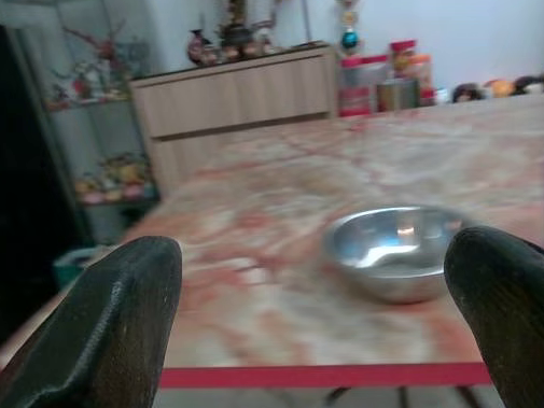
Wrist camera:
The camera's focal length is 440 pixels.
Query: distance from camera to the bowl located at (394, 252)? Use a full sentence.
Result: Relative to the camera, the bowl located at (394, 252) sits at a depth of 367 mm.
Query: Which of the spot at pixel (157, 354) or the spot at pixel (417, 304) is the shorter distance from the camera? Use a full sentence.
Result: Comparing how far the spot at pixel (157, 354) and the spot at pixel (417, 304) are from the camera, the nearer is the spot at pixel (157, 354).
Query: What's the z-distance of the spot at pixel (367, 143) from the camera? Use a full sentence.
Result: In camera coordinates, the spot at pixel (367, 143) has a depth of 796 mm.
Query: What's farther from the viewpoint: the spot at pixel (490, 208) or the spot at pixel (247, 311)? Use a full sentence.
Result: Of the spot at pixel (490, 208) and the spot at pixel (247, 311), the camera is farther from the spot at pixel (490, 208).
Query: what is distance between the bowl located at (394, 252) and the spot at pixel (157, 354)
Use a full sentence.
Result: The bowl located at (394, 252) and the spot at pixel (157, 354) are 307 mm apart.
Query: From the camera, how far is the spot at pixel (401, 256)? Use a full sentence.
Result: The depth of the spot at pixel (401, 256) is 364 mm.
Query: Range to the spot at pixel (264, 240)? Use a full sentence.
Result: The range from the camera to the spot at pixel (264, 240) is 470 mm.
